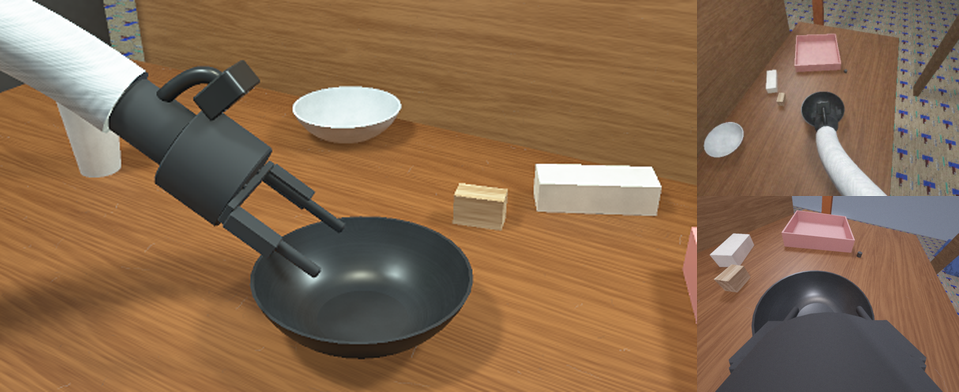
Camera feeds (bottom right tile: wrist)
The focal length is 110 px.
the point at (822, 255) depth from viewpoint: 14.7 inches
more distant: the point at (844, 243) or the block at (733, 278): the point at (844, 243)
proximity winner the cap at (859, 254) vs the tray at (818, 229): the cap
